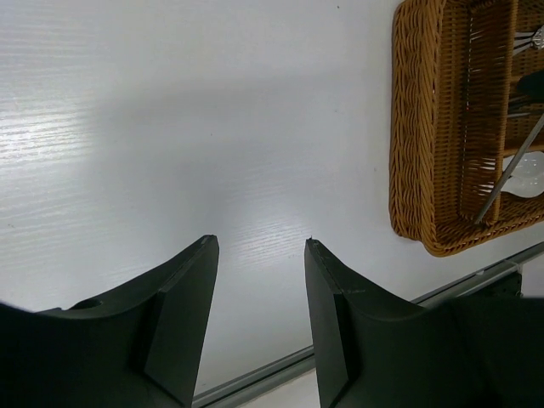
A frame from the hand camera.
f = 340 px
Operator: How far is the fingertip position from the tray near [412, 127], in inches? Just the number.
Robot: 11
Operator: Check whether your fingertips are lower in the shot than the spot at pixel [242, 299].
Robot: no
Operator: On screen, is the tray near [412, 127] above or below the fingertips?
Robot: above
